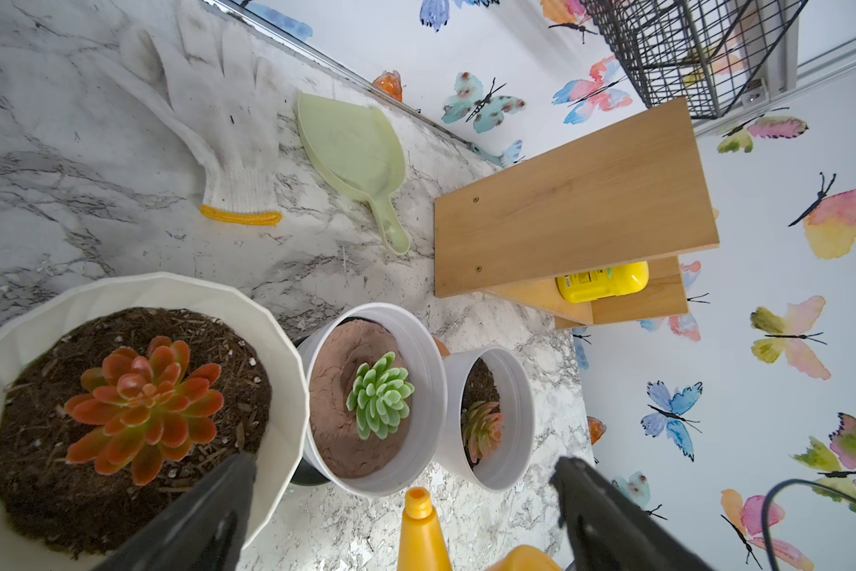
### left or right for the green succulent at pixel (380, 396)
It's left for the green succulent at pixel (380, 396).

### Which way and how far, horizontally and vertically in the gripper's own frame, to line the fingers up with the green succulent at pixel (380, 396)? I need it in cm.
Go 1.8 cm left and 8.8 cm down.

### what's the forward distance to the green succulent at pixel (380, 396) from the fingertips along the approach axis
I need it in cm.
Around 12.0 cm forward.

